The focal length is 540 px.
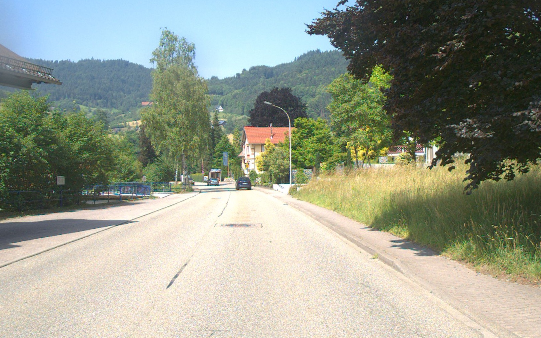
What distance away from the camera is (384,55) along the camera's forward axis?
30.3ft

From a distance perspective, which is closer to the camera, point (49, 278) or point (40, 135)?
point (49, 278)

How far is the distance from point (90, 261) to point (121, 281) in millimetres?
2473

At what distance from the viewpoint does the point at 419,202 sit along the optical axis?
47.2 feet

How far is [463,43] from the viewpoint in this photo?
6989mm

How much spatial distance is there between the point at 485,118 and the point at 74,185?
30563mm

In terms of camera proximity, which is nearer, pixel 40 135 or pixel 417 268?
pixel 417 268

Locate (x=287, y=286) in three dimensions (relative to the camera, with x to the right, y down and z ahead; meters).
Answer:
(0.24, 1.57, 7.56)

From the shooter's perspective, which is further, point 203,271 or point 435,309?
point 203,271

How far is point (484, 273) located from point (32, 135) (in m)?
26.0

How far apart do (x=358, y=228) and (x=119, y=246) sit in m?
6.41

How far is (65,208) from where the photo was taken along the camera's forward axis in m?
32.4

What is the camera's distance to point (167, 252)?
36.4ft

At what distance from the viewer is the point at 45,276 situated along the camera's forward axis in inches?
344

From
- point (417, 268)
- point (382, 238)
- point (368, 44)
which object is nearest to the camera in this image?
point (417, 268)

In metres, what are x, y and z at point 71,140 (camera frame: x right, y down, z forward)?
(-12.62, -1.69, 34.23)

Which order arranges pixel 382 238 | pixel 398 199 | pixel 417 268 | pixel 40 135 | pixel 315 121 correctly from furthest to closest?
pixel 315 121 → pixel 40 135 → pixel 398 199 → pixel 382 238 → pixel 417 268

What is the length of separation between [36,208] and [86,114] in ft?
24.4

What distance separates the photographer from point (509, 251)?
7.89 m

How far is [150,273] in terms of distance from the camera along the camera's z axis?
864 centimetres

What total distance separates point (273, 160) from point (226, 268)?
180 feet

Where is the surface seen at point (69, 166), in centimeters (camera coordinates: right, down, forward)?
(-1192, -15, 3204)

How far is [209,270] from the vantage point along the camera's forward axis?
29.2 feet
